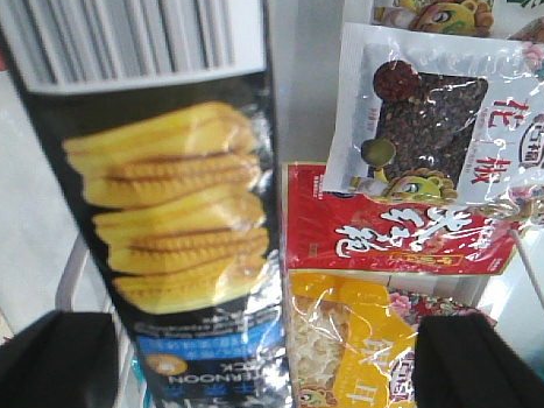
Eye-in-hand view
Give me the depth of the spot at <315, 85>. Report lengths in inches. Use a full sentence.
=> From the lens, the spot at <315, 85> is about 18.7in away.
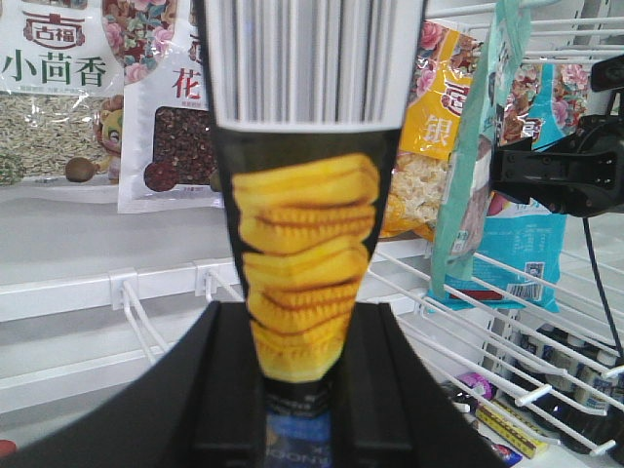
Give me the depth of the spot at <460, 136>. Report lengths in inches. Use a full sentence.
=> From the lens, the spot at <460, 136> is about 9.6in away.
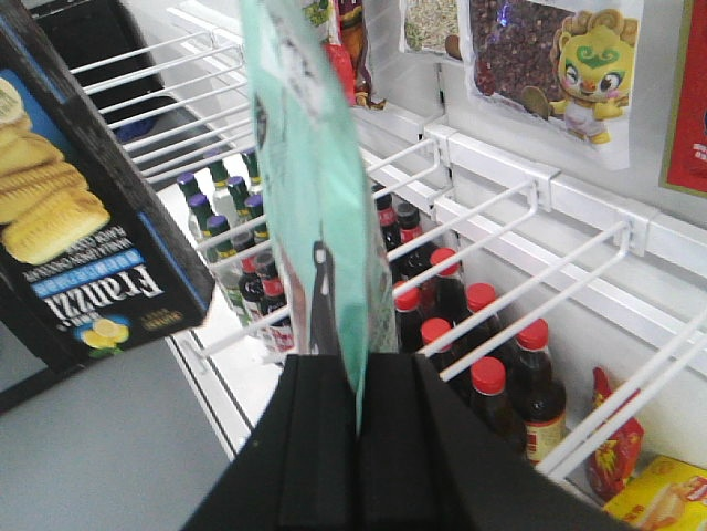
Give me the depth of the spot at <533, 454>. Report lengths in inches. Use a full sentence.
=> From the lens, the spot at <533, 454> is about 24.4in away.
